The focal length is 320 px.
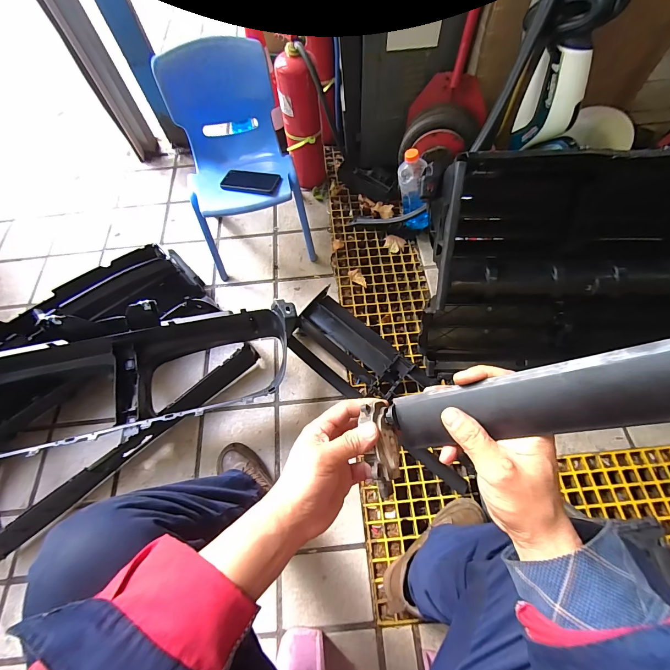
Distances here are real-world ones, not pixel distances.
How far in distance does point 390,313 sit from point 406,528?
0.599m

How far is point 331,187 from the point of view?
4.229 feet

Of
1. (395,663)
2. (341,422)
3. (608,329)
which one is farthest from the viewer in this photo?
(608,329)

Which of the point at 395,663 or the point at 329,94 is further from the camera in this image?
the point at 329,94

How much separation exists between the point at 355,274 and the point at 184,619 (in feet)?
3.160

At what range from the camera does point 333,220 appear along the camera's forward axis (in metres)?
1.226

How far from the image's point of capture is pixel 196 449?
891 mm

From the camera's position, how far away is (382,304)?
3.571 ft

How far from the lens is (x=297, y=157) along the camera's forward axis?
1221 mm

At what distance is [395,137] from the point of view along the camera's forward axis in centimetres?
119.4

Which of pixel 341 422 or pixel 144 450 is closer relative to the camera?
pixel 341 422

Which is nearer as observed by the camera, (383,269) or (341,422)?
(341,422)

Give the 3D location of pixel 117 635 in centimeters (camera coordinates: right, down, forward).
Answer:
(-16.2, 22.3, 24.0)

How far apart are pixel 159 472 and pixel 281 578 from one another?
0.420 m

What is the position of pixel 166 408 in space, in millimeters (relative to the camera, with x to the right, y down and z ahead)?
(-433, 191, 833)

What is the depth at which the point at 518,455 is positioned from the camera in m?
0.269

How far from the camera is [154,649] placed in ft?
0.794

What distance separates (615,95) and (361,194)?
0.906m

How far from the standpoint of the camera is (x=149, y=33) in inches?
77.10

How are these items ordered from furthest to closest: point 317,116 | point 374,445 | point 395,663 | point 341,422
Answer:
point 317,116
point 395,663
point 341,422
point 374,445

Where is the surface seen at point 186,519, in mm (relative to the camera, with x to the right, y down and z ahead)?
(-181, 224, 394)

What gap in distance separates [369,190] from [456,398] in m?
1.130

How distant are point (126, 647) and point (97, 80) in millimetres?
1637
